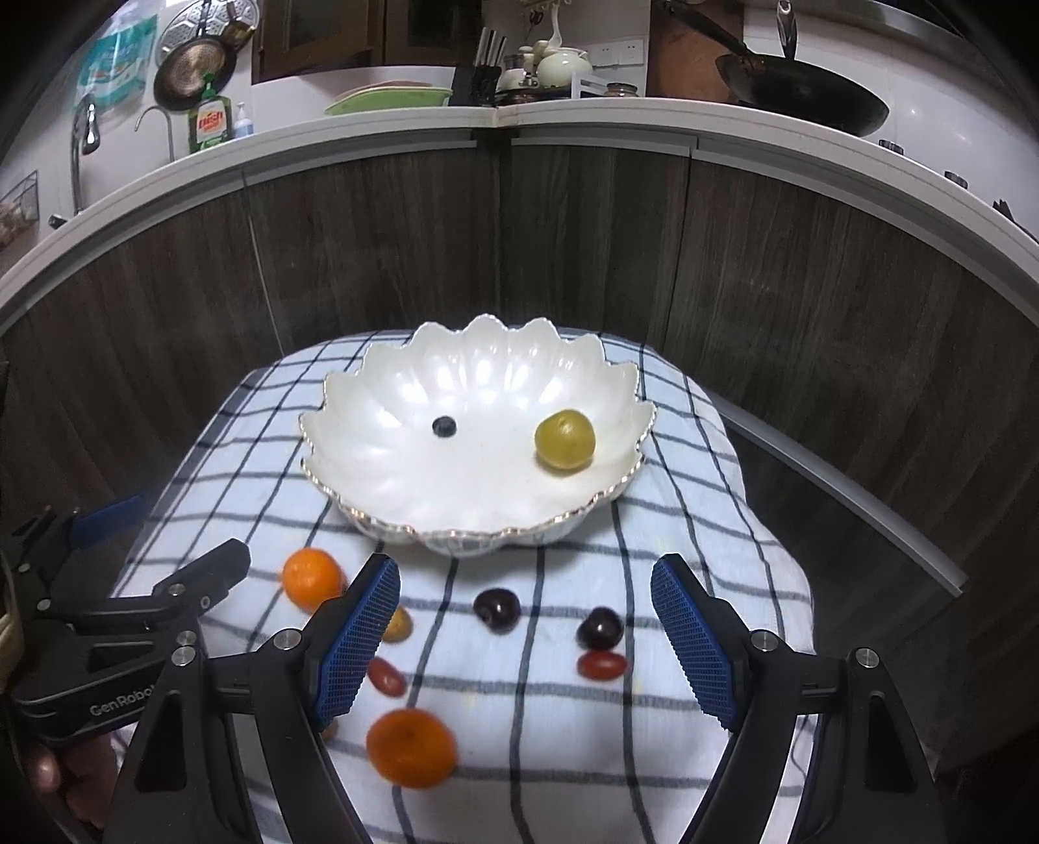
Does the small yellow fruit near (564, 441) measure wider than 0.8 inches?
yep

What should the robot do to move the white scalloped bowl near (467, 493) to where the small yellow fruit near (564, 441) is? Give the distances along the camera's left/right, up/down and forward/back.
3.0 inches to the right, 1.6 inches up, 0.3 inches back

